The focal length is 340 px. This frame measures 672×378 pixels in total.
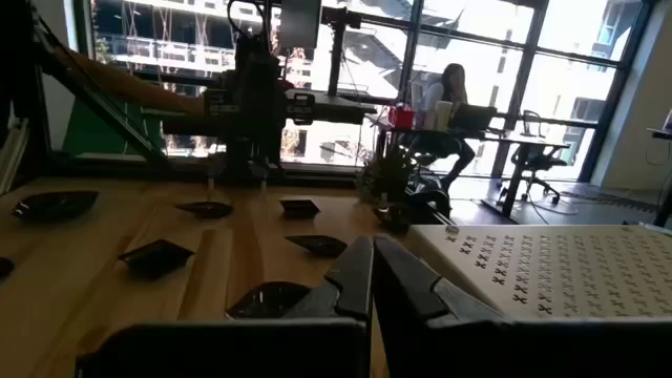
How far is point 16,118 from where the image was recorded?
597 mm

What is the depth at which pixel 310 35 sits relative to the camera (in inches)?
45.99

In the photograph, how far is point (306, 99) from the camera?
606 mm

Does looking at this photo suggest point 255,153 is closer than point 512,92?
Yes

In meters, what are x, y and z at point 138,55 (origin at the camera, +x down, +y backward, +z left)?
(-1.213, -3.028, 1.839)

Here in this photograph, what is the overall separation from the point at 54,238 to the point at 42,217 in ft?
0.20

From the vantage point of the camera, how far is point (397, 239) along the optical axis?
577mm

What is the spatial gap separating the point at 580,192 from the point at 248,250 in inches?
200.57

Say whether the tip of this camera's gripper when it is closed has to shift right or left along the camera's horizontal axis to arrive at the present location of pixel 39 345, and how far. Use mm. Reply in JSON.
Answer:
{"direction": "left", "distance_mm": 269}

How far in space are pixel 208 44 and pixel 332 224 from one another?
10.233 ft

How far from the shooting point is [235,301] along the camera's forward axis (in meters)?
0.37

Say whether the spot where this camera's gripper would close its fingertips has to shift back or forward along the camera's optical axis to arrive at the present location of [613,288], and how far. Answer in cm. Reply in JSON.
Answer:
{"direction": "forward", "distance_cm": 8.3}

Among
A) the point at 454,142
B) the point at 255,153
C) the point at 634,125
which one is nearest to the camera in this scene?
the point at 255,153

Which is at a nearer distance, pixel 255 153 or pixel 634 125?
pixel 255 153

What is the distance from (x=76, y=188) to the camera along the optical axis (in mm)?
601

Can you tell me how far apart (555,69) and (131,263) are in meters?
4.83

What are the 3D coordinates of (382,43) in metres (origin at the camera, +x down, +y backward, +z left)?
(-1.493, -3.459, -0.417)

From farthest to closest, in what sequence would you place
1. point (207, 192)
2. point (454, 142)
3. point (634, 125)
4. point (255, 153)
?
point (634, 125), point (454, 142), point (255, 153), point (207, 192)

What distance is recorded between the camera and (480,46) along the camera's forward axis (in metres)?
3.69

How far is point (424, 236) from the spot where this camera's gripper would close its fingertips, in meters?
0.13

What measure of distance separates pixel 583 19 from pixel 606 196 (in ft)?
7.22

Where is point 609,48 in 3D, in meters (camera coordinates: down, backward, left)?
(-1.729, -4.118, -3.284)

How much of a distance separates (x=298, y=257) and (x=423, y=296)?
1.411ft

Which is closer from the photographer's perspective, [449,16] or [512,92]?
[449,16]

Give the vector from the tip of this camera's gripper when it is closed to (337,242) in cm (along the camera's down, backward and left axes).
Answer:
(6.3, -41.8, 1.7)

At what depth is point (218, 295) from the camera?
0.38 metres

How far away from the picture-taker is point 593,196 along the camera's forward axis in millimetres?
4264
